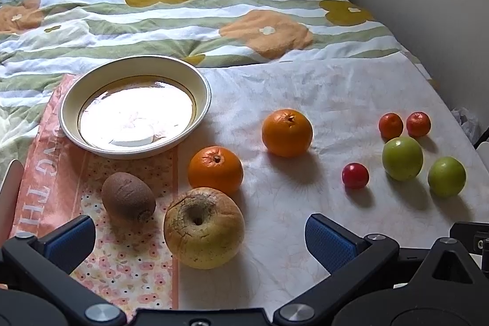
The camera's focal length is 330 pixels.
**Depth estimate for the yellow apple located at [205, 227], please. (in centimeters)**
I'd say 26.2 cm.

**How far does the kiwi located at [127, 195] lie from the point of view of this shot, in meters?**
Somewhere near 0.312 m.

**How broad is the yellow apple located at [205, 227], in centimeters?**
Probably around 6.9 cm.

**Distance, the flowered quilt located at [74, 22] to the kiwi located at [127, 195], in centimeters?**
91.0 cm

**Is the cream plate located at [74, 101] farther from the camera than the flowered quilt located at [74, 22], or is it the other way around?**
I think the flowered quilt.

